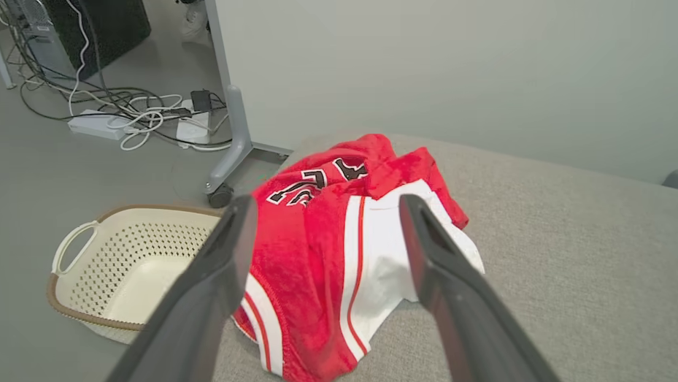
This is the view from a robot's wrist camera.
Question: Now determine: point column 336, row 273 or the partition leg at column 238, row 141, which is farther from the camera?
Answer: the partition leg at column 238, row 141

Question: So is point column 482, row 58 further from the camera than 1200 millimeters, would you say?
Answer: no

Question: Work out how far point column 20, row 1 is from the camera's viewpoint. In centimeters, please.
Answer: 98.3 centimeters

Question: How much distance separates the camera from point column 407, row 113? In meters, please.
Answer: 0.746 meters

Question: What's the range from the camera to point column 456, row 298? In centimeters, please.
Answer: 7.3 centimeters

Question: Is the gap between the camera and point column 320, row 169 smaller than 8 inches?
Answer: no

